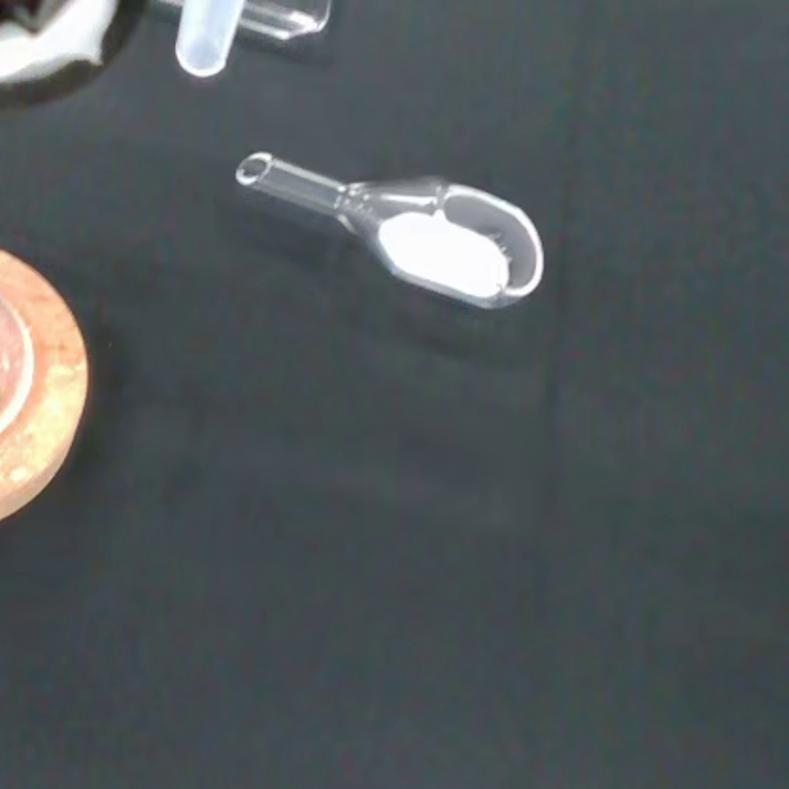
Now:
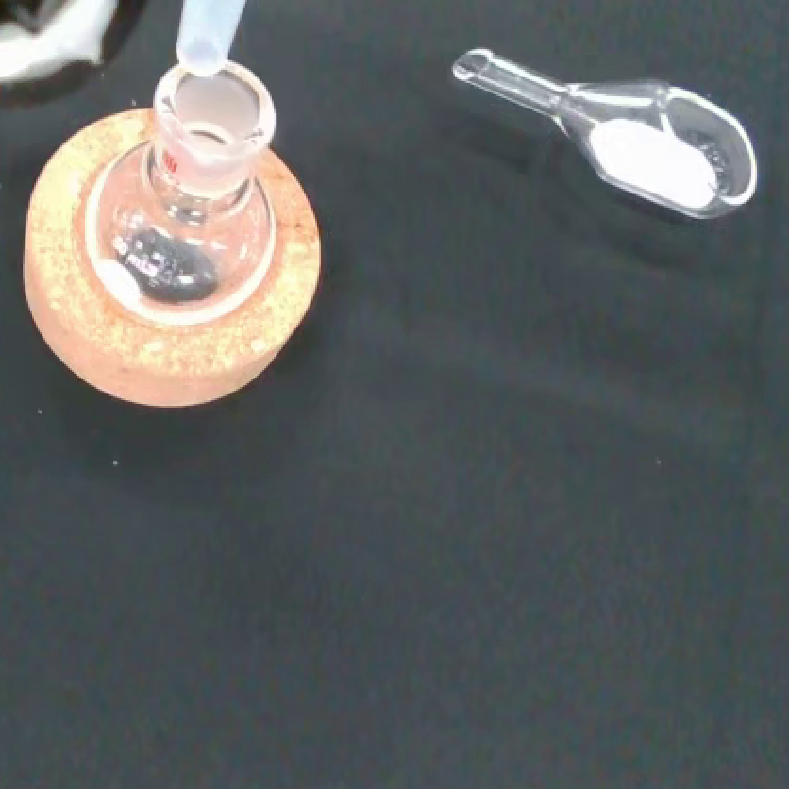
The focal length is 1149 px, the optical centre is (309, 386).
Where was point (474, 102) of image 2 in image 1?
[262, 204]
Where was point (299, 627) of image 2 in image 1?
[75, 755]
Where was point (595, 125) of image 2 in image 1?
[380, 223]
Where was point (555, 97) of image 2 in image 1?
[339, 197]
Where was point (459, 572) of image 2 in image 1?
[245, 684]
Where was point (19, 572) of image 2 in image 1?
out of view
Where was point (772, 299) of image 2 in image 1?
[566, 383]
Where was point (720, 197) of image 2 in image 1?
[504, 289]
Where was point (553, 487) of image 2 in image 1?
[344, 589]
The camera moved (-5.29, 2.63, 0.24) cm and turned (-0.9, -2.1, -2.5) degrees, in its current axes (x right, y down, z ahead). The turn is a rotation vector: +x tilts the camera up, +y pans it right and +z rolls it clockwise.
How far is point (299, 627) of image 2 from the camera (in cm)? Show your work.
Match in image 1: (75, 755)
Lens distortion: small
With the camera's turn undone = (75, 755) rotated by (0.9, 2.1, 2.5) degrees = (104, 723)
Parallax in x = 104 - 299 = -195 px
Pixels from centre = 104 - 309 = -205 px
Depth = (focal length * move right - pixels from centre * move ahead) / parallax = (1149 * (-5.29) - (-205) * 0.24) / (-195) = (-6078.21 - (-49.2)) / (-195) = -6029.01 / (-195) = 30.9 cm
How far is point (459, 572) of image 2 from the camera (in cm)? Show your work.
Match in image 1: (245, 684)
Lens distortion: small
With the camera's turn undone = (245, 684) rotated by (0.9, 2.1, 2.5) degrees = (275, 662)
Parallax in x = 275 - 459 = -184 px
Pixels from centre = 275 - 309 = -34 px
Depth = (focal length * move right - pixels from centre * move ahead) / parallax = (1149 * (-5.29) - (-34) * 0.24) / (-184) = (-6078.21 - (-8.16)) / (-184) = -6070.05 / (-184) = 33.0 cm
